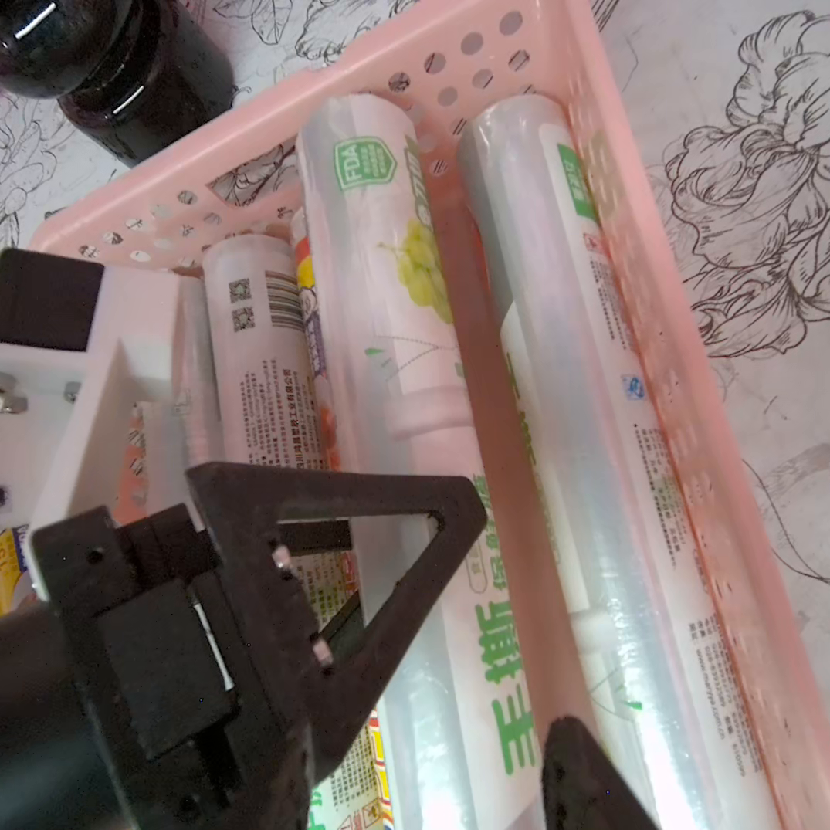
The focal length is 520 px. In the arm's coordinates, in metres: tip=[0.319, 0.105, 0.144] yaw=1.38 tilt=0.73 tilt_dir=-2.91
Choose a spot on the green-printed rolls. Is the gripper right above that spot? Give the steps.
Green-printed rolls: pixel (499, 641)
Spot straight below the gripper: (505, 682)
Error right in the image ≈ -0.001 m
Error up in the image ≈ 0.011 m
Image right, in the arm's axes = (cos(yaw), sin(yaw)) = (cos(1.38), sin(1.38)) = (0.190, 0.982)
Image up, in the arm's axes = (-sin(yaw), cos(yaw)) = (-0.982, 0.190)
Move = error right · image right + error up · image up = -0.001 · (0.190, 0.982) + 0.011 · (-0.982, 0.190) = (-0.011, 0.001) m
New position = tip + move = (0.319, 0.105) + (-0.011, 0.001) = (0.308, 0.106) m
Distance to move = √((-0.011)² + 0.001²) = 0.011 m
Lined up (within 0.02 m)? 0.011 < 0.02, so yes
